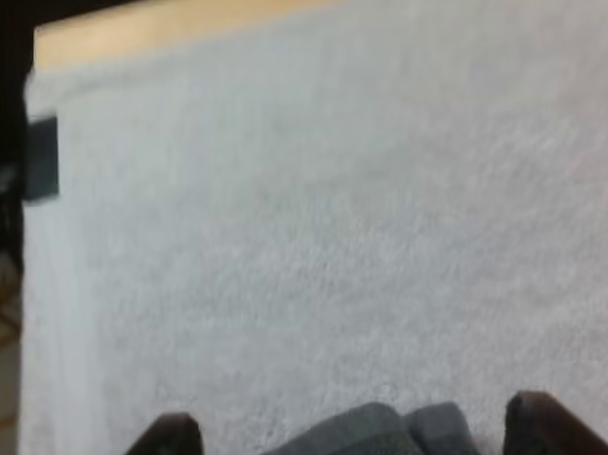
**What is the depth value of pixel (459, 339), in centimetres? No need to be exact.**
45 centimetres

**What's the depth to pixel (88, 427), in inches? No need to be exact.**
18 inches

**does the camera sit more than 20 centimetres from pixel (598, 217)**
Yes

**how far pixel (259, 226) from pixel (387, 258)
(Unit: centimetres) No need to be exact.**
8 centimetres

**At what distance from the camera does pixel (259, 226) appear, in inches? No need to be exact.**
20 inches

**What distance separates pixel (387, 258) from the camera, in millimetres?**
475 millimetres

